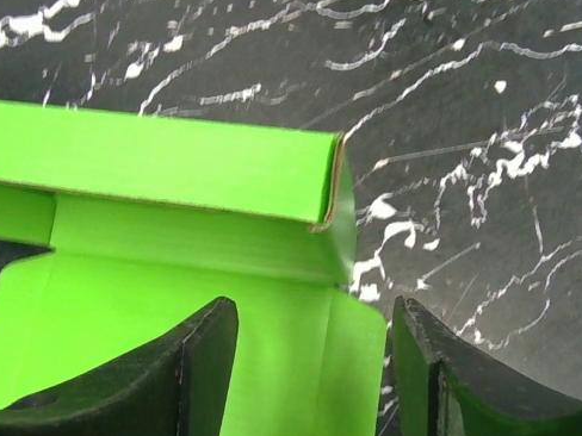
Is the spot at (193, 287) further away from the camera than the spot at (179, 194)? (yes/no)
Yes
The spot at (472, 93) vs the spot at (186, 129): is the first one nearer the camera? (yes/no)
No
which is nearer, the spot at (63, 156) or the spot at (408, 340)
spot at (408, 340)
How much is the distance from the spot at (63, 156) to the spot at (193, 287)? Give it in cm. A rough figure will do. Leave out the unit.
8
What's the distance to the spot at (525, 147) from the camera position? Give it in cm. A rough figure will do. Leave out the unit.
20
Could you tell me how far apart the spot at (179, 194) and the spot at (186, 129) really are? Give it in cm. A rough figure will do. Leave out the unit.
2
